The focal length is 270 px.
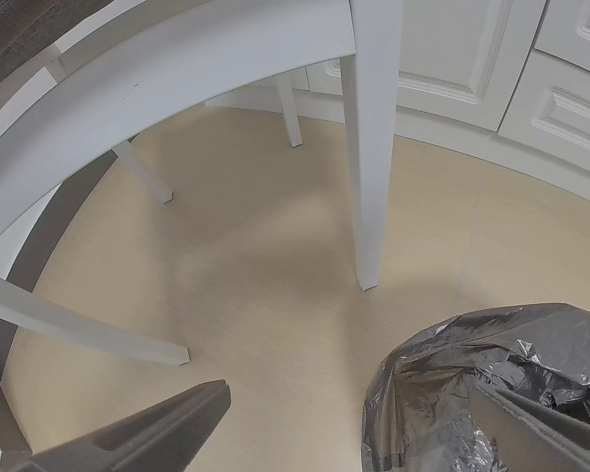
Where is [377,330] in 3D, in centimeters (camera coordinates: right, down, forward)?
(12.1, 14.2, 36.9)

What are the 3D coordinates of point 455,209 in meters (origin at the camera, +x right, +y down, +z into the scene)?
(0.295, -0.055, 0.434)

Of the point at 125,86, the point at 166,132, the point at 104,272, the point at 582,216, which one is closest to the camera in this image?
the point at 125,86

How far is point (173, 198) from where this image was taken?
617mm

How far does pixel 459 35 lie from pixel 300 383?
1.925ft

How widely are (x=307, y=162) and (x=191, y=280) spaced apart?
337 millimetres

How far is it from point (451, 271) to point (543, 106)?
1.099 feet

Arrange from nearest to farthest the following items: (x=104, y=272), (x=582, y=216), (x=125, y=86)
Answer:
(x=125, y=86)
(x=582, y=216)
(x=104, y=272)

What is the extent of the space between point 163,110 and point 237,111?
2.328ft

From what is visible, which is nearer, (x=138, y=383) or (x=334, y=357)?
(x=334, y=357)

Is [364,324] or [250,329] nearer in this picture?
[364,324]

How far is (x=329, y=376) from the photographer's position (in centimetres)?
35.2

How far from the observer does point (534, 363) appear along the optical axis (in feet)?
0.31

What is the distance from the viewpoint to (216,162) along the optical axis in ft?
2.10

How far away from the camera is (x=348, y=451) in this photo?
0.957ft

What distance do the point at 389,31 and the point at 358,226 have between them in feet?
0.58

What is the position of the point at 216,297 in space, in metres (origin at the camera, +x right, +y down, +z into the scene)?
(-0.140, 0.106, 0.462)

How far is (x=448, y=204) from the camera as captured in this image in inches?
17.47

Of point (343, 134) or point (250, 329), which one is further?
point (343, 134)

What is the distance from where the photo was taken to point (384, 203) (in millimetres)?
220

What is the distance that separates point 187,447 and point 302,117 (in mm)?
700

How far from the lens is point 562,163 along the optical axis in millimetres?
350

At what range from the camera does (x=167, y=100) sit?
4.16 inches
